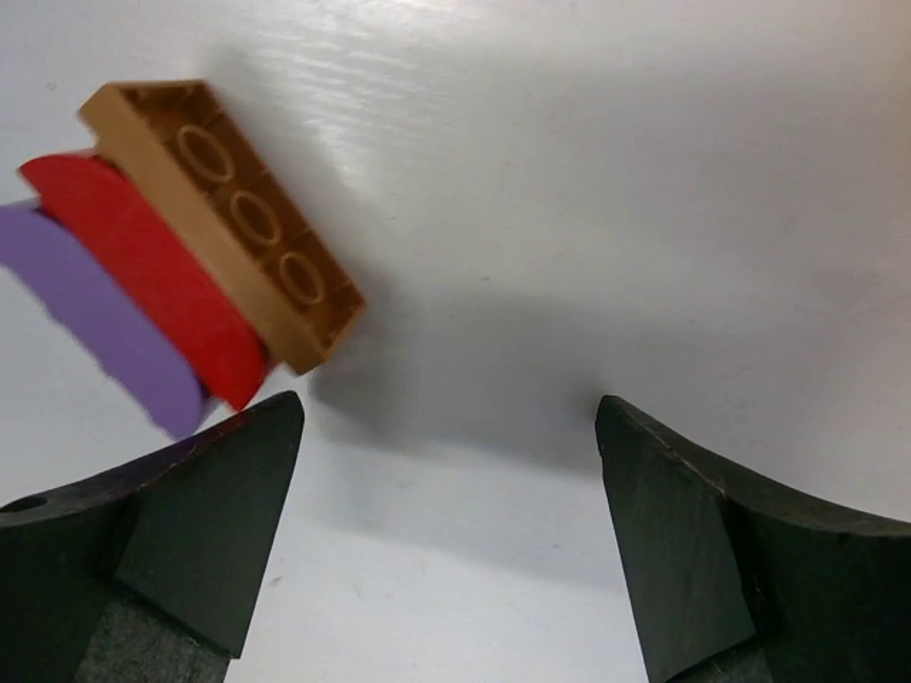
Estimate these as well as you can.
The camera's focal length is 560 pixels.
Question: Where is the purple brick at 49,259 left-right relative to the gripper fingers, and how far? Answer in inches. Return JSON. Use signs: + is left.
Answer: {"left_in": 3.2}

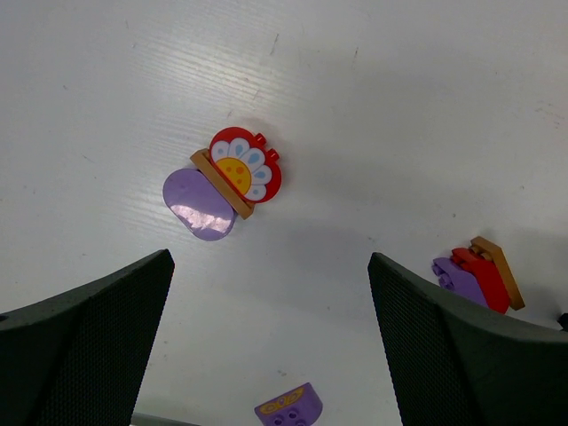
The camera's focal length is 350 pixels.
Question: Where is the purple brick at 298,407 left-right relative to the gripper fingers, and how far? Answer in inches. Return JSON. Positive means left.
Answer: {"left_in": -0.8}

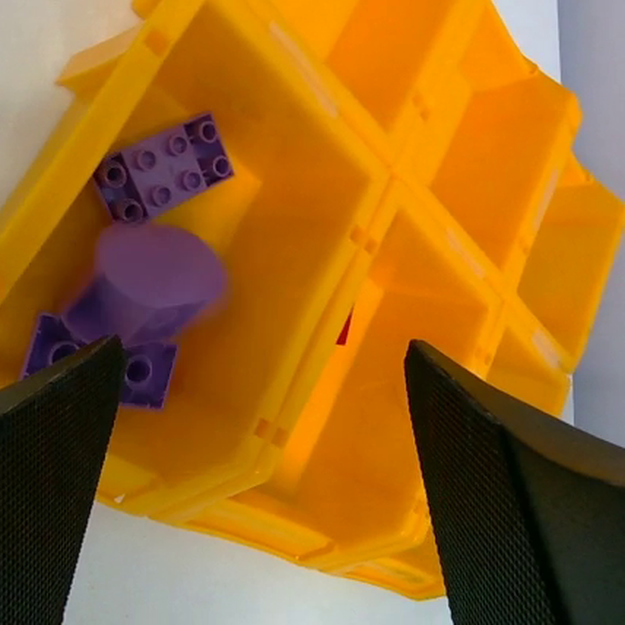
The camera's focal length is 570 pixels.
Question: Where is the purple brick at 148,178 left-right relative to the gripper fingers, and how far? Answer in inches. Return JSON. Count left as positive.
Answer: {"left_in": 2.0}

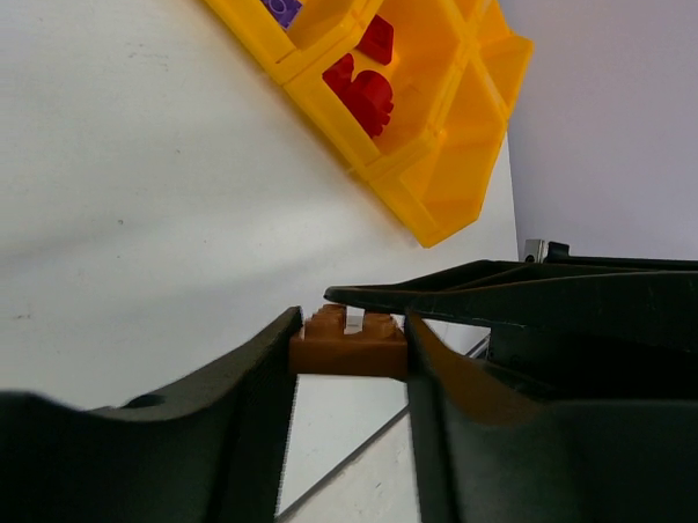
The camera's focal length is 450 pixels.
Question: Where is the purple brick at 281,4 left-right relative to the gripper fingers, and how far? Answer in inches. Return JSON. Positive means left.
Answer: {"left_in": 2.5}

